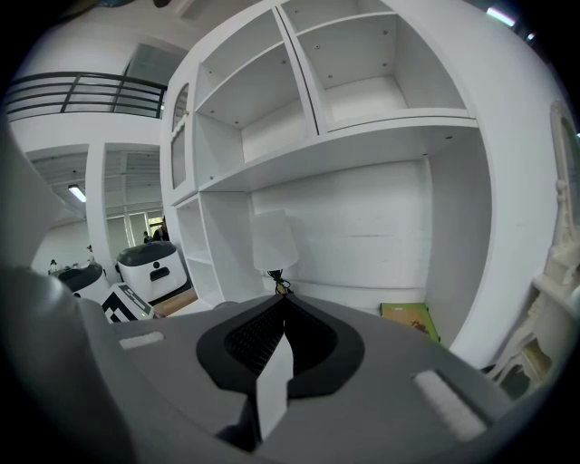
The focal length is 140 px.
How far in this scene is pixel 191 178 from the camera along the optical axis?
0.386 metres

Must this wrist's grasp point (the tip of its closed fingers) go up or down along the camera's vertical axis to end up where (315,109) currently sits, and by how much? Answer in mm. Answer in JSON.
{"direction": "up", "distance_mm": 263}

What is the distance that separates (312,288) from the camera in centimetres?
53.2

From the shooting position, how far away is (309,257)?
530 millimetres

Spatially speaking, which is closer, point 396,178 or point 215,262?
point 396,178

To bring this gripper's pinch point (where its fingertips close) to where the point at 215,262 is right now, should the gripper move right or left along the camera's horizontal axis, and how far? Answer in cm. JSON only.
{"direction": "left", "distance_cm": 24.8}

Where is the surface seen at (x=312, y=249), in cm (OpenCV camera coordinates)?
(9.1, 7.5, 51.8)

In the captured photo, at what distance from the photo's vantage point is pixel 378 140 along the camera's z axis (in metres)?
0.190

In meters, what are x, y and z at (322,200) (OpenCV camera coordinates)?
(0.117, -0.103, 0.465)

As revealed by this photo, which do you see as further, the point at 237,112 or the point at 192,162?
the point at 237,112

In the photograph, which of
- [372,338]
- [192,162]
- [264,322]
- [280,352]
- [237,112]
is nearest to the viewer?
[372,338]

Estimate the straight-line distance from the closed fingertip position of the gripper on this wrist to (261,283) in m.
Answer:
0.583

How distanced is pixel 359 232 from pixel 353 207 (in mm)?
86

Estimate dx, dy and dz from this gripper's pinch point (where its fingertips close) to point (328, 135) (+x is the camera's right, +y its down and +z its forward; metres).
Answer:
(0.072, -0.206, 0.085)

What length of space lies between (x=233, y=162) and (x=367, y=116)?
0.520 metres

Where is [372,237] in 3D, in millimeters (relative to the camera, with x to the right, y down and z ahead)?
(273, 25, 409)

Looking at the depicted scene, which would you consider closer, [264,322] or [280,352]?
[264,322]

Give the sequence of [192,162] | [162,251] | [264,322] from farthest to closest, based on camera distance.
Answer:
[162,251] > [192,162] > [264,322]

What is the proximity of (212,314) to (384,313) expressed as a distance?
506 millimetres

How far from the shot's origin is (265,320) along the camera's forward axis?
78 millimetres

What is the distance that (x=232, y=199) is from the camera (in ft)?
1.697

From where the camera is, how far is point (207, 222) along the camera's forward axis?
1.395 ft

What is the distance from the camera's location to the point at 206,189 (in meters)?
0.392

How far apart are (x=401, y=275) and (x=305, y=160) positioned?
1.538 ft

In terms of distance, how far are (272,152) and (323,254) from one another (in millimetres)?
386

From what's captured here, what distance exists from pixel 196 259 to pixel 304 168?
0.546 m

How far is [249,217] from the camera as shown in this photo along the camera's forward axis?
1.965ft
